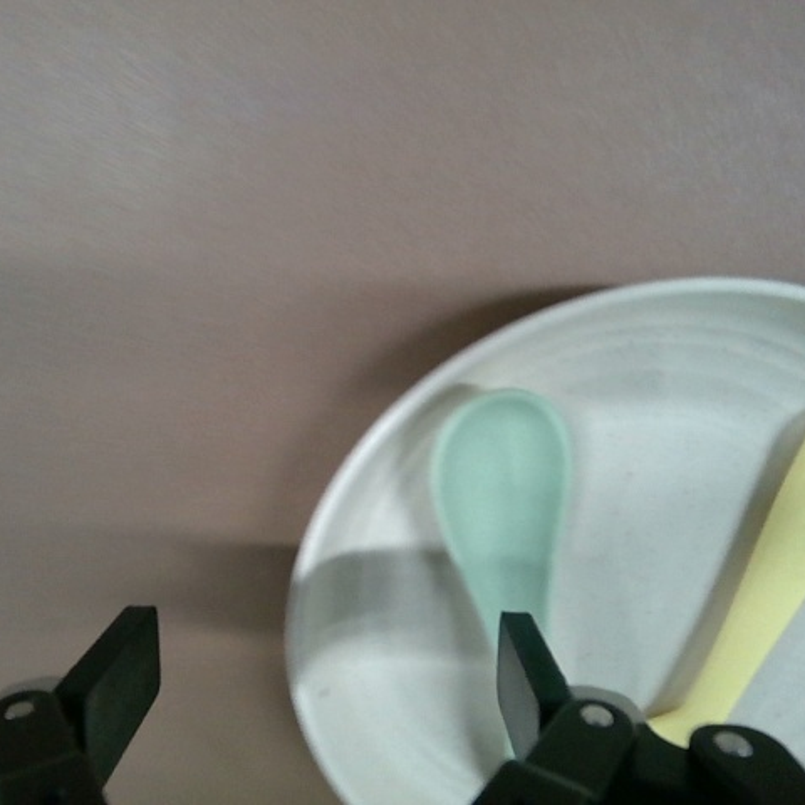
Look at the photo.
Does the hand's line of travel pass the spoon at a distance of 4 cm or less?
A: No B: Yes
A

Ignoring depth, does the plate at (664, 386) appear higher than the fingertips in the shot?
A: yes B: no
A

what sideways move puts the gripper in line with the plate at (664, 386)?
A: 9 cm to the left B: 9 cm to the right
B

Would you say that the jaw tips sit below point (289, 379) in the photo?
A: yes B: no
A

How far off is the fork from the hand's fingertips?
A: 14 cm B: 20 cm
A

